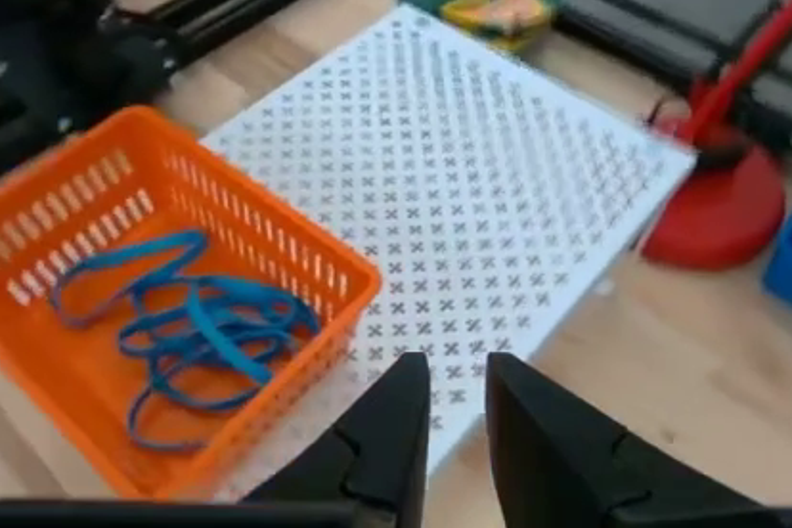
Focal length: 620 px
The remaining forward travel before the fingers are even with the orange bin near (132, 184) is 20 cm.
